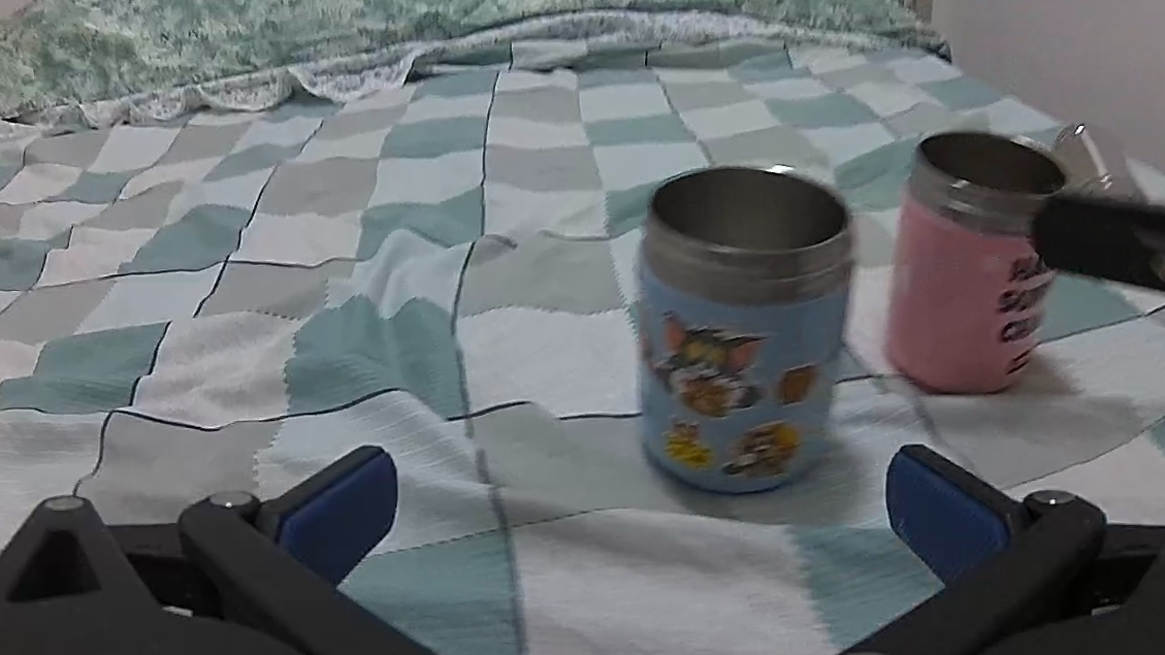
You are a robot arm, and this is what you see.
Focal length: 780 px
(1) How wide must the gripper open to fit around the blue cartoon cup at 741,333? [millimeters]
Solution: around 78 mm
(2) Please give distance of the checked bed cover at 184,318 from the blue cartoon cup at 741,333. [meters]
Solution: around 0.343 m
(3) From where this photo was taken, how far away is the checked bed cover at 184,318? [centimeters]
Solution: around 40.8 cm
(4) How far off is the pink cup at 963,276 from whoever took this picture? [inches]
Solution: around 13.0 in
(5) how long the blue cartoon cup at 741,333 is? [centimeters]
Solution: around 13.3 cm
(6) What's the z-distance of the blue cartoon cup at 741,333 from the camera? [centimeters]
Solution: around 26.6 cm
